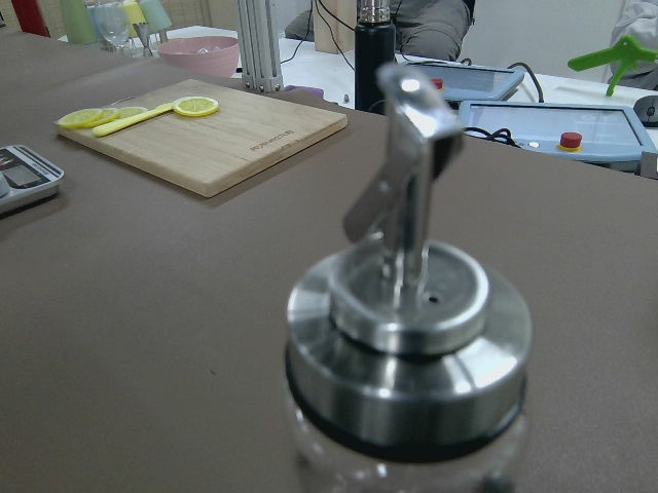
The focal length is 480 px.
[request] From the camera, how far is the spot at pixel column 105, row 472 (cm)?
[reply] 24.6 cm
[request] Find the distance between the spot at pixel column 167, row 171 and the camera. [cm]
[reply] 51.4 cm
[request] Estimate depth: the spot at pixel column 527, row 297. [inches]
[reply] 13.5 in
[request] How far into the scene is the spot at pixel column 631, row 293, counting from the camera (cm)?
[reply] 34.3 cm
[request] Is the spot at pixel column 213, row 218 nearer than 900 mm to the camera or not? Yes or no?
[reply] yes
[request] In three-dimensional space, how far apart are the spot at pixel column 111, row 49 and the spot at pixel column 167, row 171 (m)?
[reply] 0.950 m
